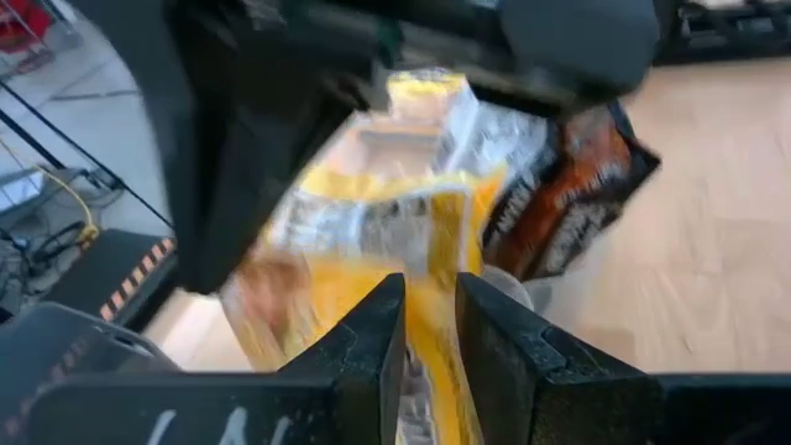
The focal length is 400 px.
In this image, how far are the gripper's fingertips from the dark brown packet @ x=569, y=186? ~0.085 m
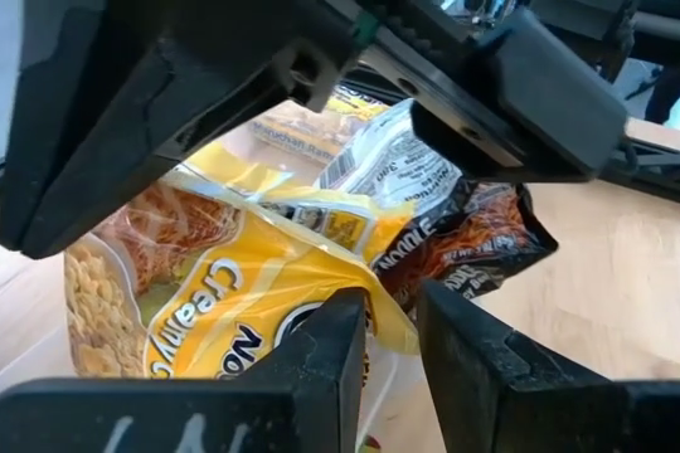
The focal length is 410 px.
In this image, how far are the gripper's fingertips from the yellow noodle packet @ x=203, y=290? ~0.051 m
